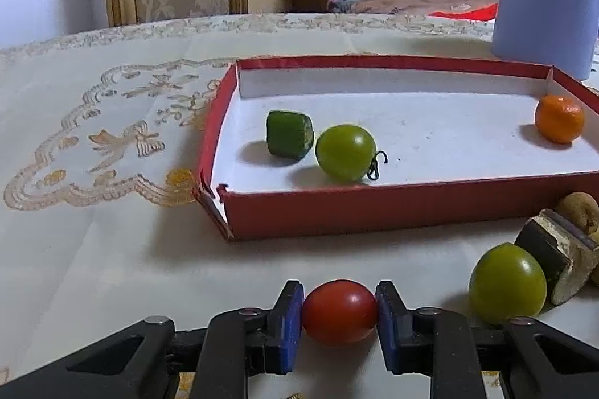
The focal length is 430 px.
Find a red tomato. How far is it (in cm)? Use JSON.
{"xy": [339, 312], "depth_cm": 13.3}
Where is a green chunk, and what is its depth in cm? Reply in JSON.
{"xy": [289, 134], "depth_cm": 26.0}
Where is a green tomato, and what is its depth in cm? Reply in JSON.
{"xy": [345, 153], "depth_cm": 24.1}
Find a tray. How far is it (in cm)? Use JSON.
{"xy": [399, 209], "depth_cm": 20.9}
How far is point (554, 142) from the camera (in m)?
0.32
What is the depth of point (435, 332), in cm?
9.4
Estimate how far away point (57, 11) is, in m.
0.75
